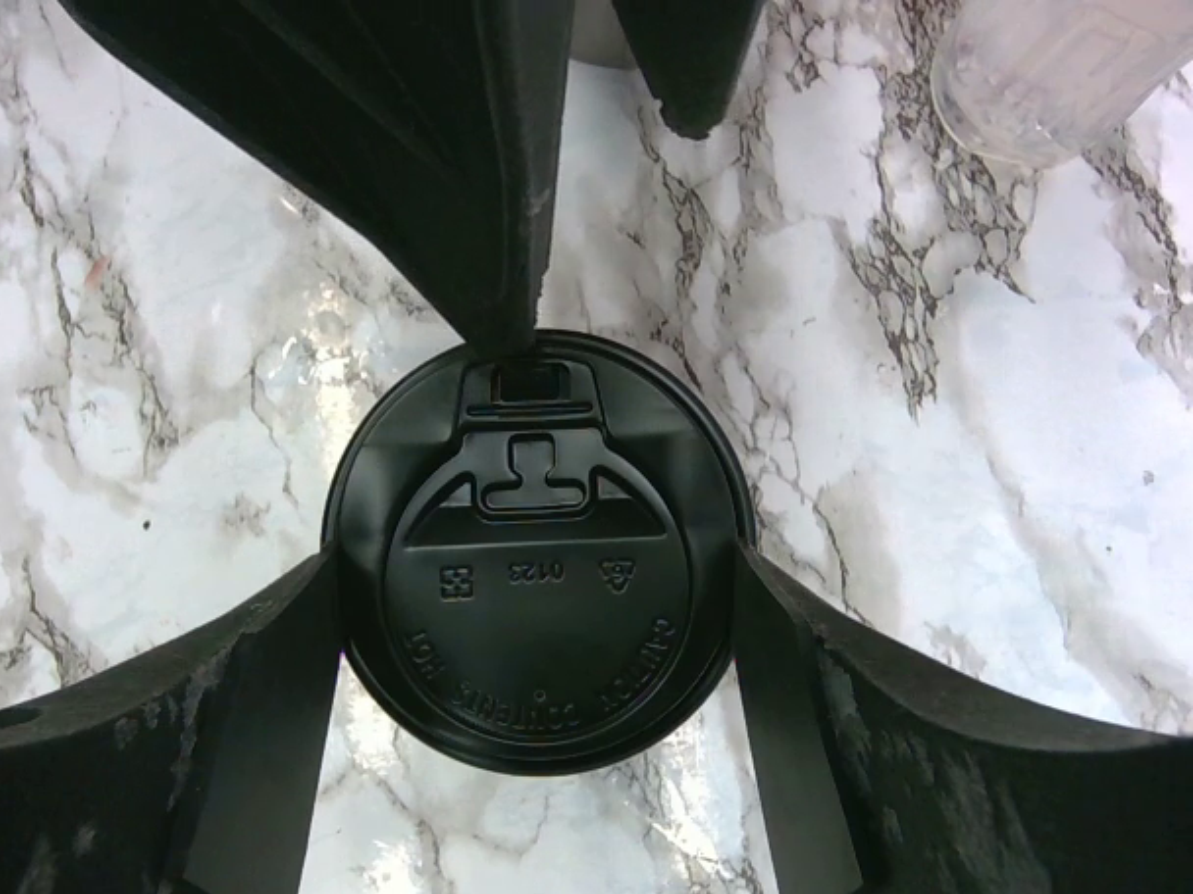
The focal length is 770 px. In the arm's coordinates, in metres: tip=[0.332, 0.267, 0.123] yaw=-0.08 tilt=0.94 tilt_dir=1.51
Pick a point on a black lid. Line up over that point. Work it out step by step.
Black lid: pixel (536, 657)
Spot straight below the gripper: (539, 576)
Offset right in the picture ≈ -0.001 m
Offset up in the picture ≈ -0.014 m
Picture right, in the arm's axes = (cos(yaw), sin(yaw)) = (cos(-0.08), sin(-0.08)) = (0.997, -0.080)
Picture up, in the arm's axes = (-sin(yaw), cos(yaw)) = (0.080, 0.997)
Move = offset right × picture right + offset up × picture up = -0.001 × (0.997, -0.080) + (-0.014) × (0.080, 0.997) = (-0.002, -0.014) m
Goal = tip + move = (0.332, 0.267) + (-0.002, -0.014) = (0.330, 0.253) m
Length of the move = √((-0.002)² + (-0.014)²) = 0.014 m
Lined up already (within 0.02 m)? 0.014 < 0.02, so yes
